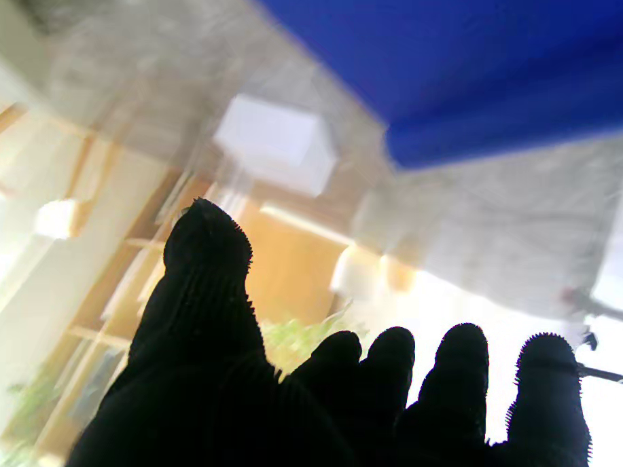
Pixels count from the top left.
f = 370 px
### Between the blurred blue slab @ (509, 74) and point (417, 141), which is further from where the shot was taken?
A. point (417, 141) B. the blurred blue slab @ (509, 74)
A

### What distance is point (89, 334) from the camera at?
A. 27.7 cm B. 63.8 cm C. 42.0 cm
C

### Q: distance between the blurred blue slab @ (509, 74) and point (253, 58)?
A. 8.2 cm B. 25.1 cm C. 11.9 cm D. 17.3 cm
C

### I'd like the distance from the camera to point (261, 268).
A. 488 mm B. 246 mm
A

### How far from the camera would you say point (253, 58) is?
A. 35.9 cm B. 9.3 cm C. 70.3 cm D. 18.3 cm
D

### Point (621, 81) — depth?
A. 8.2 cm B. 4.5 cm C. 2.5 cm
A

